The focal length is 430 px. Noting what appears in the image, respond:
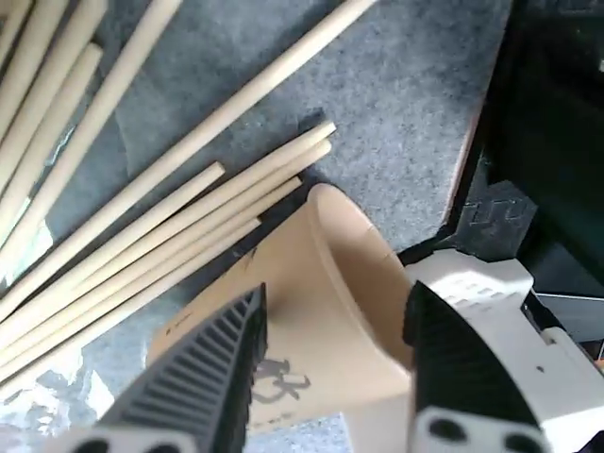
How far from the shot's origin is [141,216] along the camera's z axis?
149mm

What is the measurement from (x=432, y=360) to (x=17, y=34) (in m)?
0.129

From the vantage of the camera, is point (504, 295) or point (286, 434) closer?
point (504, 295)

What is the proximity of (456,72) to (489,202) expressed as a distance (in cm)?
6.2

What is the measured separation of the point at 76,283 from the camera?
0.162m

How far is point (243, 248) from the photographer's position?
170mm

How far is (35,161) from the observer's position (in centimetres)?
12.7

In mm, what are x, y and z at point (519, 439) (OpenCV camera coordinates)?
(37, 36, 73)

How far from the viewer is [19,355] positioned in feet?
0.604

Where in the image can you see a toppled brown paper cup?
(321, 268)

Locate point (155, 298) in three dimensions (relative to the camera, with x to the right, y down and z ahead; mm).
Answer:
(-60, 30, 178)

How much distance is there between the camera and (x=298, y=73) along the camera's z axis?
0.127 meters

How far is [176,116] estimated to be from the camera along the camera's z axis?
129mm

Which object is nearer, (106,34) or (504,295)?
(106,34)

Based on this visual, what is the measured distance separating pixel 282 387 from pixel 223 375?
52mm

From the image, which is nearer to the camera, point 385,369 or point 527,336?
point 385,369

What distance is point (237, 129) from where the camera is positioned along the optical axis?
135 mm
